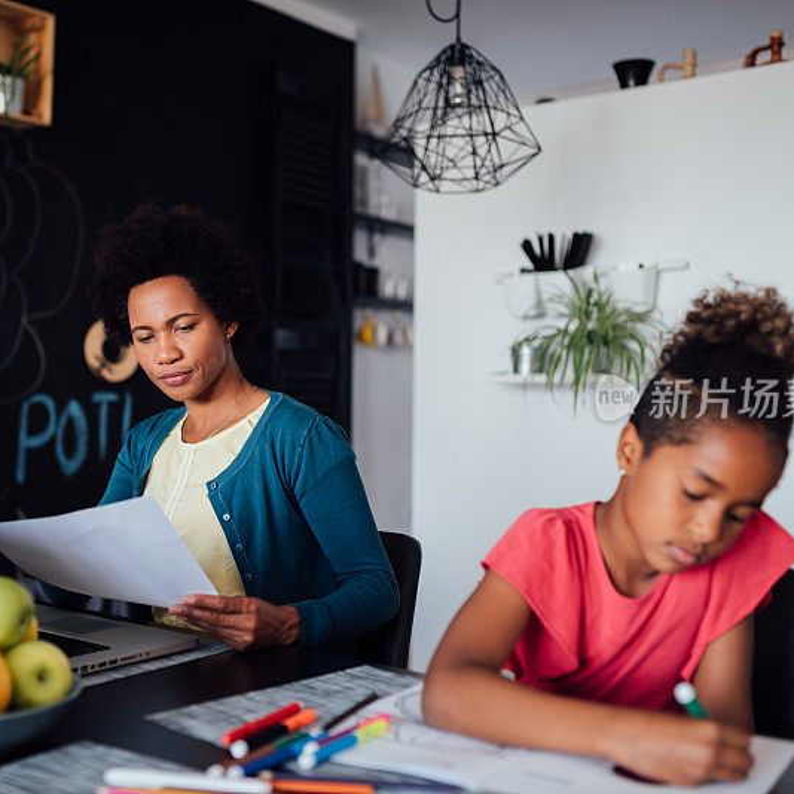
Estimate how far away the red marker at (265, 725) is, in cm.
100.6
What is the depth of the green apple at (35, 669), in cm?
97.7
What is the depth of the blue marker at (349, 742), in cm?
95.5
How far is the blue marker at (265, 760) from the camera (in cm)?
92.1
